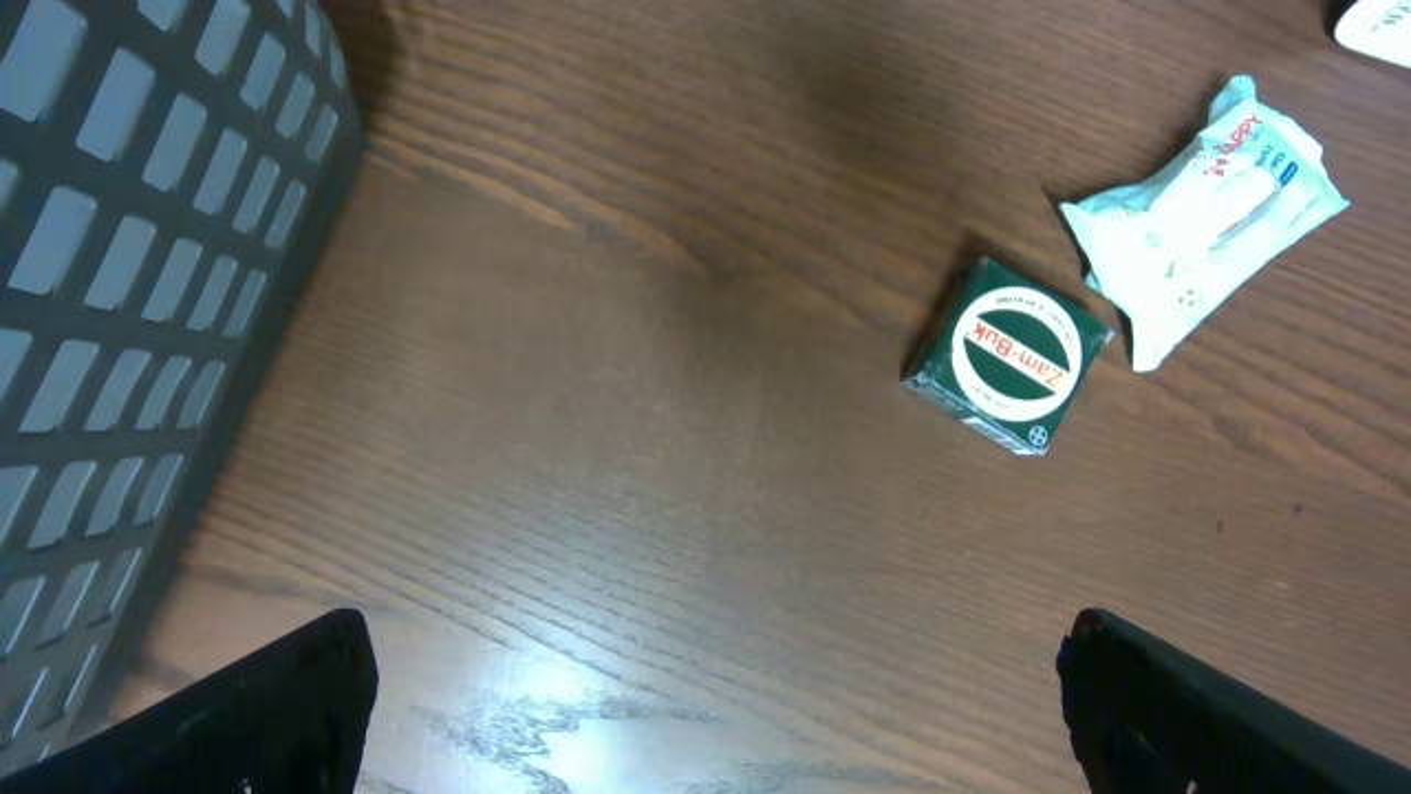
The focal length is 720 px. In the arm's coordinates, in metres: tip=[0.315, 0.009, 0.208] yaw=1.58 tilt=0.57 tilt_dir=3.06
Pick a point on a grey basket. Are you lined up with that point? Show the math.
Grey basket: pixel (184, 133)
Where the gripper would land: (676, 530)
Error right in the image ≈ -0.140 m
Error up in the image ≈ 0.115 m
Image right, in the arm's axes = (cos(yaw), sin(yaw)) = (cos(1.58), sin(1.58)) = (-0.009, 1.000)
Image up, in the arm's axes = (-sin(yaw), cos(yaw)) = (-1.000, -0.009)
Move = error right × image right + error up × image up = -0.140 × (-0.009, 1.000) + 0.115 × (-1.000, -0.009) = (-0.114, -0.141) m
New position = tip + move = (0.315, 0.009) + (-0.114, -0.141) = (0.201, -0.132) m
Distance to move = √((-0.114)² + (-0.141)²) = 0.181 m
Lined up (within 0.02 m)? 0.181 ≥ 0.02, so no
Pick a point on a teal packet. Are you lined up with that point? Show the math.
Teal packet: pixel (1006, 360)
Where the gripper would land: (676, 530)
Error right in the image ≈ 0.135 m
Error up in the image ≈ 0.073 m
Image right, in the arm's axes = (cos(yaw), sin(yaw)) = (cos(1.58), sin(1.58)) = (-0.009, 1.000)
Image up, in the arm's axes = (-sin(yaw), cos(yaw)) = (-1.000, -0.009)
Move = error right × image right + error up × image up = 0.135 × (-0.009, 1.000) + 0.073 × (-1.000, -0.009) = (-0.074, 0.134) m
New position = tip + move = (0.315, 0.009) + (-0.074, 0.134) = (0.241, 0.143) m
Distance to move = √((-0.074)² + 0.134²) = 0.153 m
Lined up (within 0.02 m)? 0.153 ≥ 0.02, so no
